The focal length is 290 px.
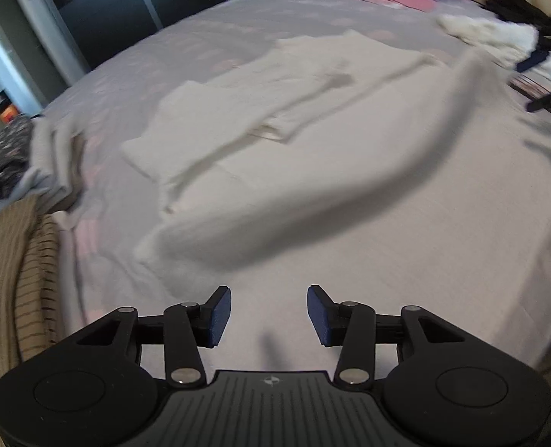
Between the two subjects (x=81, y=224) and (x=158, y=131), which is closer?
(x=81, y=224)

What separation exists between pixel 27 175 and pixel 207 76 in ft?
1.308

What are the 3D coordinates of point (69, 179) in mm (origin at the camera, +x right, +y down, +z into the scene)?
(-316, -69, 356)

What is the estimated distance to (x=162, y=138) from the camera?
407 mm

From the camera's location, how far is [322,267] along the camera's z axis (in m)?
0.225

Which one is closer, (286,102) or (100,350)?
(100,350)

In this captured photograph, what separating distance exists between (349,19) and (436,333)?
0.787m

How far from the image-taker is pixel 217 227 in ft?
0.722

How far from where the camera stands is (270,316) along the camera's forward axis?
8.39 inches

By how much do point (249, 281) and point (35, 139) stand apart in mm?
459

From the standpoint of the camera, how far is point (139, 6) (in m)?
1.611

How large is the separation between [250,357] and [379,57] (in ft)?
1.544

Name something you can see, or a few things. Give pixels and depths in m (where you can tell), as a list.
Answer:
- white knitted sweater (346, 168)
- grey bed (230, 25): 0.792 m
- crumpled white garment (491, 37)

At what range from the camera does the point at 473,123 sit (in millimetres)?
284

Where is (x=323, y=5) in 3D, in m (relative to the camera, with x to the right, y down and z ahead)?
(0.161, -0.725, 0.745)

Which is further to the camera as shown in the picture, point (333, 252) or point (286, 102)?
point (286, 102)

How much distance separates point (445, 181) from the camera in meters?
0.245

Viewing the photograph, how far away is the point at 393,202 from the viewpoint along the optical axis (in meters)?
0.244
